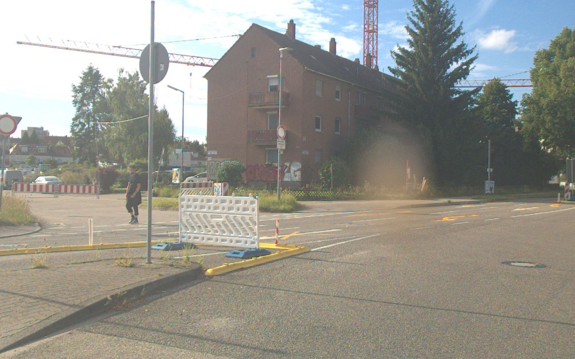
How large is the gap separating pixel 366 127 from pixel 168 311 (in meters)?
52.5

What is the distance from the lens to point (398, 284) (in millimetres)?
8843

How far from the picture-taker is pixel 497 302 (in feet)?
24.6

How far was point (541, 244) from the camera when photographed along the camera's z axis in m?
14.7

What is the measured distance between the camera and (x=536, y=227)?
19.7m

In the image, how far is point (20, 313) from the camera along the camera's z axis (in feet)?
21.2

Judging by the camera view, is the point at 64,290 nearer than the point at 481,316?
No

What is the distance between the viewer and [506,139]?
69902 mm

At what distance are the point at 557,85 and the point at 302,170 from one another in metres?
29.4

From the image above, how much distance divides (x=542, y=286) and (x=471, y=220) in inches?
546

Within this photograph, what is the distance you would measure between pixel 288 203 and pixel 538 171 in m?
54.5

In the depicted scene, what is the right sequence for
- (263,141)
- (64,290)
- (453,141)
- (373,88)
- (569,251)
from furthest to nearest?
(373,88) → (453,141) → (263,141) → (569,251) → (64,290)

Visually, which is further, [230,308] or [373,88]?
[373,88]

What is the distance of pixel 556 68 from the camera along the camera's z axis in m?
65.1

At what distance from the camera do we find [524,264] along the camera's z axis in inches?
432

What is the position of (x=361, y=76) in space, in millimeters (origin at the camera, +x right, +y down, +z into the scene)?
(7348, -9743, 61241)

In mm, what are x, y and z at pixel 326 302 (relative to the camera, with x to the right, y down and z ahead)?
(472, 1419, 7458)

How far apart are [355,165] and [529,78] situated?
33.4 metres

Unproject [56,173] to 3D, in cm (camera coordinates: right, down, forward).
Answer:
(-2507, -64, 6913)

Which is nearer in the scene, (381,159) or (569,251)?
(569,251)

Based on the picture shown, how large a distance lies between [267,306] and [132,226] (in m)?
13.1

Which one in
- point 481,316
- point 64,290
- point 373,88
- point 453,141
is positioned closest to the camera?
point 481,316

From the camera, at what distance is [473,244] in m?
14.4
